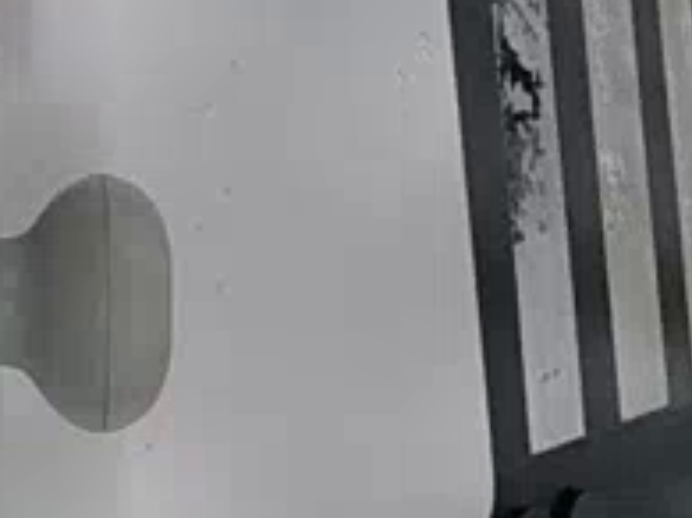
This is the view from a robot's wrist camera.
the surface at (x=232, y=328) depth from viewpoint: 34.0cm
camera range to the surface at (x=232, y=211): 35.0cm
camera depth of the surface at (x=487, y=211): 227.8cm
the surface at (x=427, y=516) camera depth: 45.3cm
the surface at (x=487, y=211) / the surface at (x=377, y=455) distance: 191.0cm
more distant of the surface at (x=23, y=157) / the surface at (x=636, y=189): the surface at (x=636, y=189)
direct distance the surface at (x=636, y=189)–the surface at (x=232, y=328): 321.9cm
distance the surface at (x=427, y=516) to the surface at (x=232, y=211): 22.2cm
